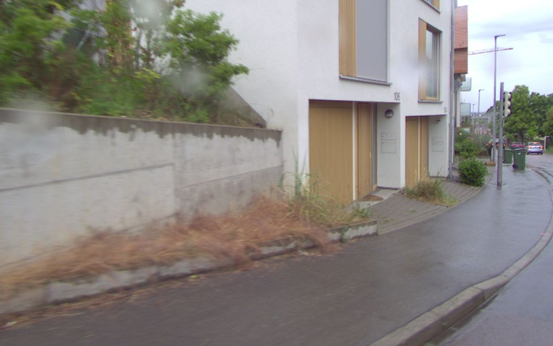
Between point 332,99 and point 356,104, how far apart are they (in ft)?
5.67

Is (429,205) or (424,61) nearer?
(429,205)

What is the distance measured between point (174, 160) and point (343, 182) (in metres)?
5.06

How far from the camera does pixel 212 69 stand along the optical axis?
595 centimetres

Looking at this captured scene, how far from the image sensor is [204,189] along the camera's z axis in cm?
547

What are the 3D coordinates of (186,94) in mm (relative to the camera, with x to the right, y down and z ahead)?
(-1344, -1130, 6210)

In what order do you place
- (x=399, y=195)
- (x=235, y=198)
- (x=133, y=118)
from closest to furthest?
1. (x=133, y=118)
2. (x=235, y=198)
3. (x=399, y=195)

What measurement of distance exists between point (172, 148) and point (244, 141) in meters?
1.48

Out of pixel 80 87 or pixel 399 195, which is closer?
pixel 80 87

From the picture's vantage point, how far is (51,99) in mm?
4386

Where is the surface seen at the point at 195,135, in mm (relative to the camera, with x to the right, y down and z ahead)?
(-1021, -450, 5235)

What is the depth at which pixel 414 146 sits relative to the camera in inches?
529

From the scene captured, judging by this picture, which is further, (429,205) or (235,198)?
(429,205)

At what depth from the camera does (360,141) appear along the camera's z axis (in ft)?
33.5

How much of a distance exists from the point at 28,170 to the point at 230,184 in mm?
2889

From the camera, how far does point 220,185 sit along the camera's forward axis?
18.9 feet

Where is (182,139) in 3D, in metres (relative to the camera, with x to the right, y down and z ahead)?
(-1.14, -0.39, 5.06)

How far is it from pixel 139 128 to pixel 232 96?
3.32m

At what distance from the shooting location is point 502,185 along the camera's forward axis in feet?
53.0

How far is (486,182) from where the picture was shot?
52.6ft

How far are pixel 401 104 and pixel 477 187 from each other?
17.5ft

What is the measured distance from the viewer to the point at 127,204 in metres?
4.37

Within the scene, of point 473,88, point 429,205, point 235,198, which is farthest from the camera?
point 473,88
